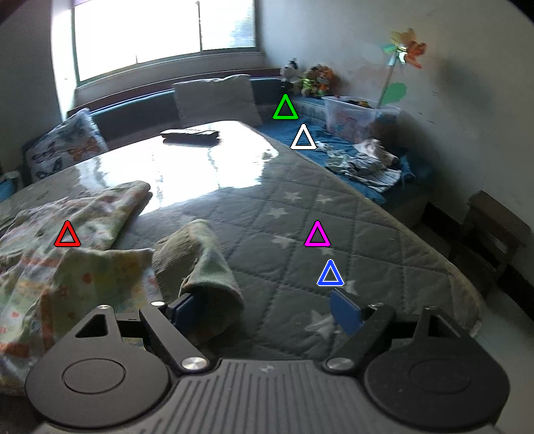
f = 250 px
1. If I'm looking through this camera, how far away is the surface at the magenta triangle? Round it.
0.24 m
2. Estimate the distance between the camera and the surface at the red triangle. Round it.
0.24 m
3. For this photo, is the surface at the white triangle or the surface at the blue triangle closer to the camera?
the surface at the blue triangle
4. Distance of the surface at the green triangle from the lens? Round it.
1.92 m
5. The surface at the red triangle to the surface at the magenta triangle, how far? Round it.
0.30 m
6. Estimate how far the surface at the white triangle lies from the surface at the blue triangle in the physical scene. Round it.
1.41 m
